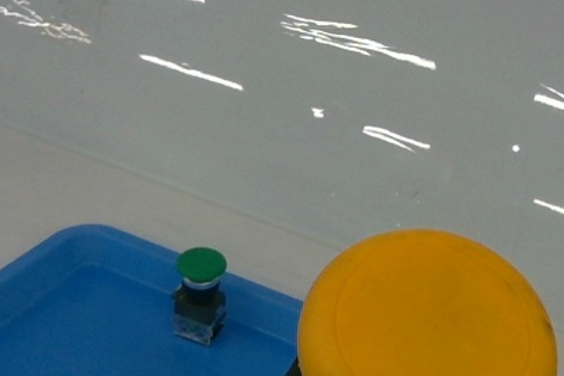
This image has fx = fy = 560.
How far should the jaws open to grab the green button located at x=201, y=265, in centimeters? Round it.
4 cm
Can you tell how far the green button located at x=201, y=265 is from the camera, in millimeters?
425 mm
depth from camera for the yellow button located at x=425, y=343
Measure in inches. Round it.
3 in
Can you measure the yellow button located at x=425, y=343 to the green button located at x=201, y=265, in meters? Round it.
0.37 m
